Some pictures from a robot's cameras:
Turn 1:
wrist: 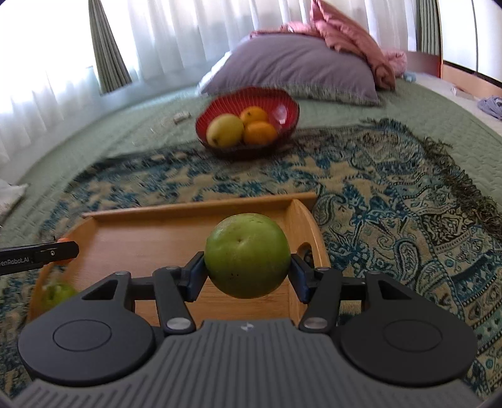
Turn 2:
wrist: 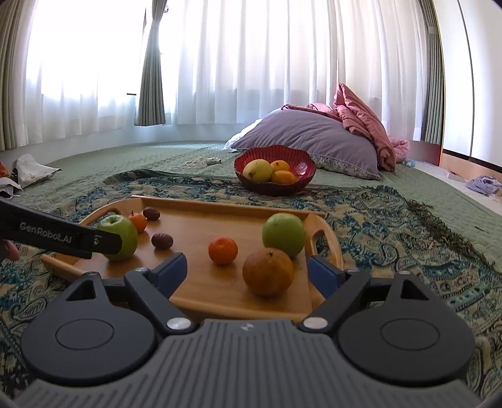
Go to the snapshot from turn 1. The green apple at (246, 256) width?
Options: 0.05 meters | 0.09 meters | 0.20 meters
0.05 meters
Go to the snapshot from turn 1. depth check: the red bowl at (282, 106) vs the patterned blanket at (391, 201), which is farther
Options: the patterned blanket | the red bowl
the red bowl
